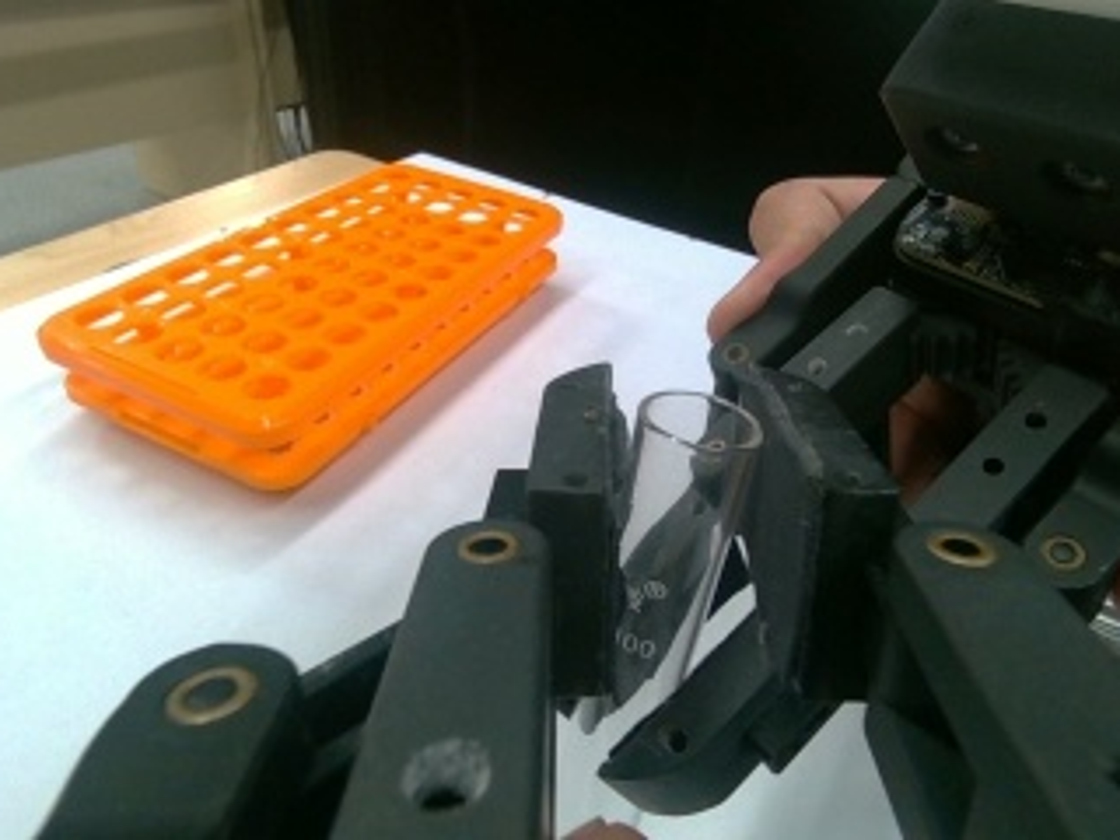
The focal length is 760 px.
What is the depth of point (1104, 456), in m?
0.10
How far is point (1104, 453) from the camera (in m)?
0.10
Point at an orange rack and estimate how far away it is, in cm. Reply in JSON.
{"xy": [246, 355], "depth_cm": 30.0}
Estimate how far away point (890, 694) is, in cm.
7.4
